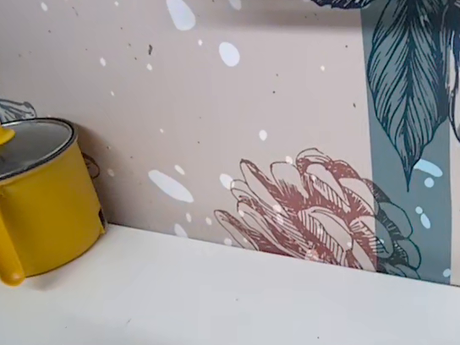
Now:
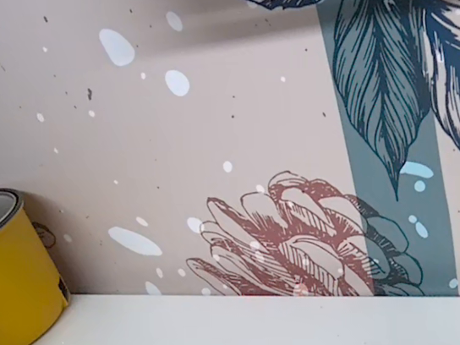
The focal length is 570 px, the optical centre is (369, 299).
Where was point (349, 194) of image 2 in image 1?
[366, 179]
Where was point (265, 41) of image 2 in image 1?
[312, 32]
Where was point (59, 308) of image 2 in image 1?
[97, 233]
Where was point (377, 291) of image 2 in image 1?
[379, 268]
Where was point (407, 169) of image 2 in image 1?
[420, 166]
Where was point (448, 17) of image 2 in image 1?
out of view
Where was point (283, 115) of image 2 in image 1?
[319, 99]
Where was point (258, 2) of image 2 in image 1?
out of view
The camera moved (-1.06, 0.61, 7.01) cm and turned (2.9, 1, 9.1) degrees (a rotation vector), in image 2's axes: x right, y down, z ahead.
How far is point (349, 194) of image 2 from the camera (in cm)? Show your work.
Match in image 1: (366, 179)
Lens distortion: small, but non-square pixels can throw off triangulation
Estimated depth ≈ 54.0 cm
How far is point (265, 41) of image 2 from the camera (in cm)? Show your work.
Match in image 1: (312, 32)
Lens distortion: small, but non-square pixels can throw off triangulation
Estimated depth ≈ 48.2 cm
